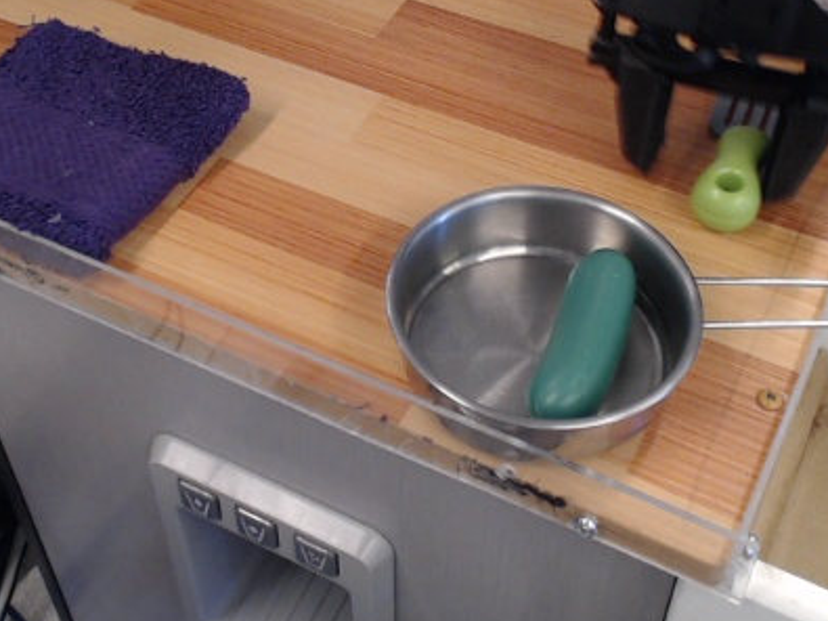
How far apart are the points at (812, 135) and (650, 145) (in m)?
0.061
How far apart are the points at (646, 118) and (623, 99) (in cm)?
1.1
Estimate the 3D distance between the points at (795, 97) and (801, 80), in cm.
0.6
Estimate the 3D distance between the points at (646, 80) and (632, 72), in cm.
0.6
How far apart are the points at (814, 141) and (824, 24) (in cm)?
4.0
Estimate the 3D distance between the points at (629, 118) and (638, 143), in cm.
1.2
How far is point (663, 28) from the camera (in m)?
0.450
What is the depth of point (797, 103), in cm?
43.0
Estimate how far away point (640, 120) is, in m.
0.461
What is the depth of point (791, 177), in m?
0.450
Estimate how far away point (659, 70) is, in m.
0.444
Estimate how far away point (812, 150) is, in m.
0.437
